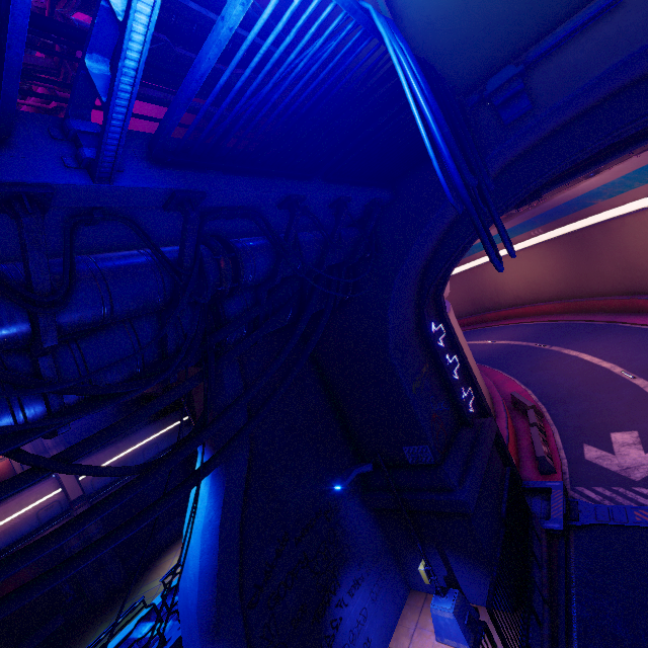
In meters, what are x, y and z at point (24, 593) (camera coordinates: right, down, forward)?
(-2.87, 2.59, 3.11)

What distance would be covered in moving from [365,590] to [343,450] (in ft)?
13.5

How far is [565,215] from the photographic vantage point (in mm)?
27875

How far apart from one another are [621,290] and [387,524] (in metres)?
28.9

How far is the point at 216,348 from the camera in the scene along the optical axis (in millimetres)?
6066

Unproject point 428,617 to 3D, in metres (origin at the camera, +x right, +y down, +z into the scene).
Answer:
(3.34, 9.35, 10.34)

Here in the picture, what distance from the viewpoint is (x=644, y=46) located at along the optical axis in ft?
17.5

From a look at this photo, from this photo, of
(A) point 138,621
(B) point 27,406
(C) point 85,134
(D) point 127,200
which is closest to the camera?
(C) point 85,134

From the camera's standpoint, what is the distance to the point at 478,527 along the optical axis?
945 cm

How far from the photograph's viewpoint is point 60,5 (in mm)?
5590

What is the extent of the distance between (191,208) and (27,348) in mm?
2486

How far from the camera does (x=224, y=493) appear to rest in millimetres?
7605

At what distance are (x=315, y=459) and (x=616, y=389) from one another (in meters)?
17.8

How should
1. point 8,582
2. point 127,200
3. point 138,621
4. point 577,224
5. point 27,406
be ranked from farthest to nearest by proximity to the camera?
point 577,224 > point 8,582 > point 138,621 > point 27,406 > point 127,200

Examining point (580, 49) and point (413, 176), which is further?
point (413, 176)

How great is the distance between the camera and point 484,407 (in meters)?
13.4

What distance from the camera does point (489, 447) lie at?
36.6ft

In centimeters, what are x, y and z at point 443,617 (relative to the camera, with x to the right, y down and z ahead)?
(345, 843, 932)

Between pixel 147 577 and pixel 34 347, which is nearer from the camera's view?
pixel 34 347

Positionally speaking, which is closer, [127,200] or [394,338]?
[127,200]

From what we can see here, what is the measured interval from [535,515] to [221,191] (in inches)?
539

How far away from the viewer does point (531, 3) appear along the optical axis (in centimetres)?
548

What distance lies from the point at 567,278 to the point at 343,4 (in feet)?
123
